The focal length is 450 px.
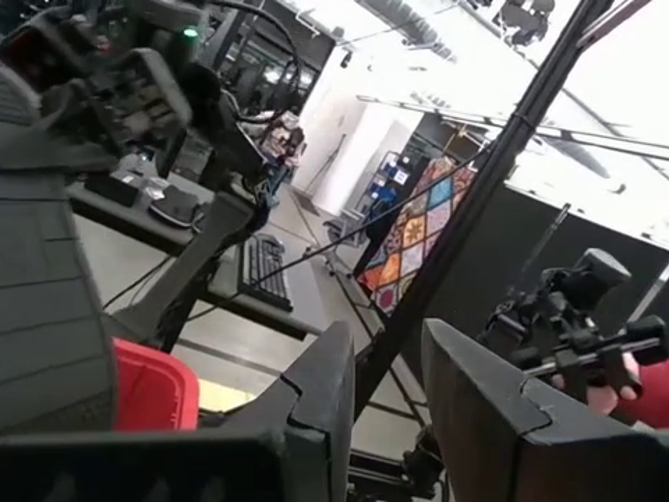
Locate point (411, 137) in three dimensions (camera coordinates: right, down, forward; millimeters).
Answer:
(903, -1322, 5248)

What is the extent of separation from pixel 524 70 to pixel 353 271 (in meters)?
2.61

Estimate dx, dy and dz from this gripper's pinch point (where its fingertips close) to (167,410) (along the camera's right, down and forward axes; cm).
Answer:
(-19.5, 15.4, 38.5)

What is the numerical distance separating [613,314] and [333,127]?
379.4 centimetres

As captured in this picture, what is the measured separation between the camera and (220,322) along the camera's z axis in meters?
3.09

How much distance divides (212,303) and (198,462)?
1113 mm

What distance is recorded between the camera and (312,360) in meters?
0.08

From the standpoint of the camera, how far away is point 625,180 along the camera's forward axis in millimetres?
3828

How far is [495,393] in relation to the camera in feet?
0.22

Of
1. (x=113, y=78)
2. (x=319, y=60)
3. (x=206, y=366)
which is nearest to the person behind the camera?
(x=113, y=78)

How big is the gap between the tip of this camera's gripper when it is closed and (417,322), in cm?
63.3

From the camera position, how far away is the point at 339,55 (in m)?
5.30

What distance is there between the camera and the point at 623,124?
3829 mm

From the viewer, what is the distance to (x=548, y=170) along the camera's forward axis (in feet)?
12.88

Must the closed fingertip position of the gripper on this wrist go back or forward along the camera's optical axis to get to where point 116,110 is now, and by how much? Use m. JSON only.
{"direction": "forward", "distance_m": 0.220}

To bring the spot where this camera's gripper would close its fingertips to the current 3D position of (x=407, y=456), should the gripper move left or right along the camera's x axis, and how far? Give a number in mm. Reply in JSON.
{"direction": "right", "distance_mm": 138}

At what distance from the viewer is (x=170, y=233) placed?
108.7 centimetres

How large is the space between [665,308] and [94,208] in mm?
2644

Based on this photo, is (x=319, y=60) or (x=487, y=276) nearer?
(x=487, y=276)

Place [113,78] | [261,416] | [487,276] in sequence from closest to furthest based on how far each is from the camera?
1. [261,416]
2. [113,78]
3. [487,276]

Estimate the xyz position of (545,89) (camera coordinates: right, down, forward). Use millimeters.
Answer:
(305, -233, 643)

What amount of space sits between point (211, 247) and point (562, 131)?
3.87 metres

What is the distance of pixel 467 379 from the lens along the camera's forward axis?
0.247ft

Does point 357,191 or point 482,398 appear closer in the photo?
point 482,398

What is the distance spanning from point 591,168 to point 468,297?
5.465 feet

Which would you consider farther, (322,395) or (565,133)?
(565,133)

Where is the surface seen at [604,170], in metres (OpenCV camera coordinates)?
(2.350, -0.698, 3.850)
